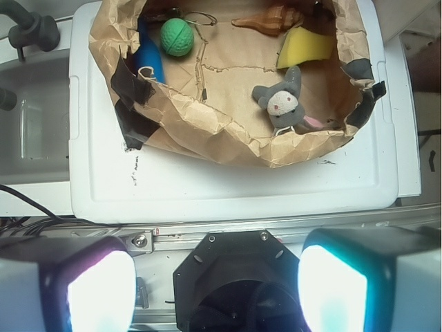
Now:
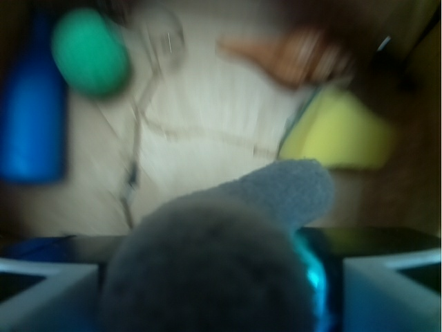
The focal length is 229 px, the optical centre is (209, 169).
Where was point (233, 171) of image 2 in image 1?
[255, 83]
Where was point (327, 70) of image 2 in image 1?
[289, 23]
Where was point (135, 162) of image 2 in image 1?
[203, 88]
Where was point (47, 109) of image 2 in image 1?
[158, 65]
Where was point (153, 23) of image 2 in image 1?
[198, 19]
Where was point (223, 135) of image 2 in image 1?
[245, 66]
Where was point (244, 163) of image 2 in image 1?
[260, 78]
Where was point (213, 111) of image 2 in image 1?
[238, 56]
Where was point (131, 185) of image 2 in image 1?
[203, 99]
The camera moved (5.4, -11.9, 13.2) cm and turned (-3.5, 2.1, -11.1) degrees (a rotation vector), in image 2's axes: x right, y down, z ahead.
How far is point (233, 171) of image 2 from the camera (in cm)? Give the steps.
In image 1: (255, 83)
Lens distortion: small
Without the rotation = (255, 83) rotated by (3.5, -2.1, 11.1) degrees = (265, 77)
Parallax in y = 77 - 171 = -94 px
Pixels from centre = 77 - 169 = -92 px
Depth = (focal length × move down - pixels from centre × move ahead) / parallax = (229 × (-11.9) - (-92) × 13.2) / (-94) = (-2725.1 - (-1214.4)) / (-94) = -1510.7 / (-94) = 16.1 cm
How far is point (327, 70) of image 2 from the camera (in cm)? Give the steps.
In image 1: (289, 23)
Lens distortion: too large to triangulate
Estimated depth ≈ 13.8 cm
